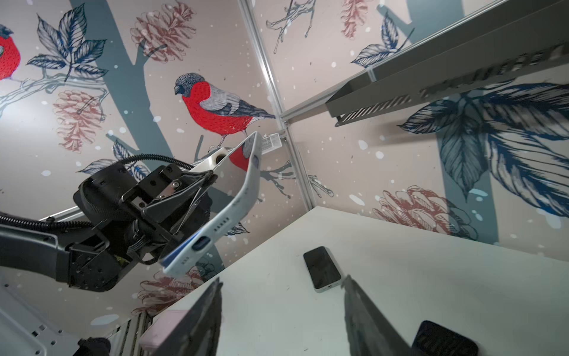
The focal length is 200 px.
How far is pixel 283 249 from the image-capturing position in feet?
2.323

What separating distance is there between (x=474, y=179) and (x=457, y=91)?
0.820 feet

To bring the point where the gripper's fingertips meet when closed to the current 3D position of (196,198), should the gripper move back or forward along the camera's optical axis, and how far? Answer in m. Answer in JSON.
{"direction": "forward", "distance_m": 0.116}

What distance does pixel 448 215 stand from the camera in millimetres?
501

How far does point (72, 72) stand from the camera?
0.580 m

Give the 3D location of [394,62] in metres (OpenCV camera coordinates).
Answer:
(0.237, -0.225, 0.425)

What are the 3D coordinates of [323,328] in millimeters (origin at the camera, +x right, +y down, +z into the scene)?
(81, 282, 396)

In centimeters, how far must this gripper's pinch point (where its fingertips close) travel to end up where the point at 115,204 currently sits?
28.3

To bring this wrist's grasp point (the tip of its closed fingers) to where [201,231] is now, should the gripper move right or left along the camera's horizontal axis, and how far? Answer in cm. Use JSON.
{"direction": "left", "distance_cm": 4.5}

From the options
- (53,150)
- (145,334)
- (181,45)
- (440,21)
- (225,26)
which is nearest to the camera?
(440,21)

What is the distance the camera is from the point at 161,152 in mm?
691

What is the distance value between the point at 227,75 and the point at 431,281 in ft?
2.830

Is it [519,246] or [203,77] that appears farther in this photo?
[203,77]

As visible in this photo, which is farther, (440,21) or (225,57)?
(225,57)

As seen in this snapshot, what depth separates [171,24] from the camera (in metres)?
0.697

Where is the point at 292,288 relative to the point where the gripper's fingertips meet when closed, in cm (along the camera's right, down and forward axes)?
(2.4, 22.5, 43.1)

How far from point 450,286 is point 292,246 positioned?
0.430 meters

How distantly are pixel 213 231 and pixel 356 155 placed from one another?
63.9 cm

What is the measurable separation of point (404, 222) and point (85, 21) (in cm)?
110.6

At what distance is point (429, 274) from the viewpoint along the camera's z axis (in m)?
0.420

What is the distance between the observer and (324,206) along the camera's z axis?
0.919 m

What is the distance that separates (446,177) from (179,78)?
2.824 ft

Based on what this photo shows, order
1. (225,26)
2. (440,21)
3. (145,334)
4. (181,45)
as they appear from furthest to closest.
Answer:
(225,26) → (181,45) → (145,334) → (440,21)

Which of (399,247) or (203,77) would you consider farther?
(203,77)

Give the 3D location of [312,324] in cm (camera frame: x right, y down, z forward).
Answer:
(6.1, 28.6, 41.2)

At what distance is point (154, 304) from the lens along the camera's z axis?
0.685 meters

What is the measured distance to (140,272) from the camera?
66.6 cm
